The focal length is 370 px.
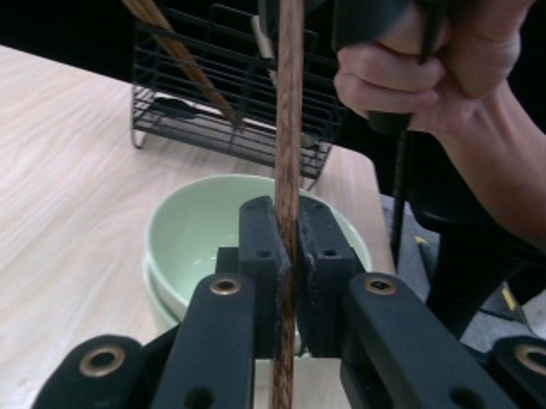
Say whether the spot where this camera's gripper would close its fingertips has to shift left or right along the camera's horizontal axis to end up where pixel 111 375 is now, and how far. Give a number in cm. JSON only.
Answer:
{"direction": "left", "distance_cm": 2.5}

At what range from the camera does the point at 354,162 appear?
52.5 centimetres

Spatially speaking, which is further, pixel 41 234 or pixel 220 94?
pixel 220 94

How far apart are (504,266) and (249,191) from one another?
35.8 centimetres

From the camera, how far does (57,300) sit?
0.744ft

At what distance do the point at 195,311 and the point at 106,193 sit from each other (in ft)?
0.97

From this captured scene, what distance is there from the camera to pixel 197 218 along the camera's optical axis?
0.23 metres

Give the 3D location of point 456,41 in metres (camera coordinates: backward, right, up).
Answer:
(-0.191, 0.091, 0.082)

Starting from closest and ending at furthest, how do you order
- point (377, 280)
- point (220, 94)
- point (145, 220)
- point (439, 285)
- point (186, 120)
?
1. point (377, 280)
2. point (145, 220)
3. point (220, 94)
4. point (186, 120)
5. point (439, 285)

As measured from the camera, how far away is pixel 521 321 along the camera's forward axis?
1.37m

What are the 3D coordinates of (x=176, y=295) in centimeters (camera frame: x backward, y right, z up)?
(-15.8, -4.2, -4.0)

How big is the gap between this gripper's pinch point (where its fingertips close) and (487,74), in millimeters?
159

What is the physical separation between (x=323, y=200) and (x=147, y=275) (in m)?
0.27

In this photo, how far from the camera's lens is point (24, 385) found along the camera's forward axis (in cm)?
18.4

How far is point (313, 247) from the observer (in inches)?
3.23

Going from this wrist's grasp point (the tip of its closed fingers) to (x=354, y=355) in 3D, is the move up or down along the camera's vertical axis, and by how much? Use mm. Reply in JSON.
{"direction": "down", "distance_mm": 23}

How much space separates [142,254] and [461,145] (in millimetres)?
252

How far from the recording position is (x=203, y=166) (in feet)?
1.33

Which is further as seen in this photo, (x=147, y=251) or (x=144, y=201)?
(x=144, y=201)

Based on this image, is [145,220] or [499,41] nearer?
[499,41]

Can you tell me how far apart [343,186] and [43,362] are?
35.7 cm

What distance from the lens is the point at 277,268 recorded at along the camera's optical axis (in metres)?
0.08

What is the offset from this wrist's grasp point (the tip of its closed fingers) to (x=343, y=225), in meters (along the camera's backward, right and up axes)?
(-0.120, 0.042, -0.006)

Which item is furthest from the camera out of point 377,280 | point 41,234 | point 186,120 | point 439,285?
point 439,285

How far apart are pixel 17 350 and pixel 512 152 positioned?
0.36m

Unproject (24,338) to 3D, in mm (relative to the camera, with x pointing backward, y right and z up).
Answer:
(-203, -144, -78)

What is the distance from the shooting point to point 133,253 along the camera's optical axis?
278mm
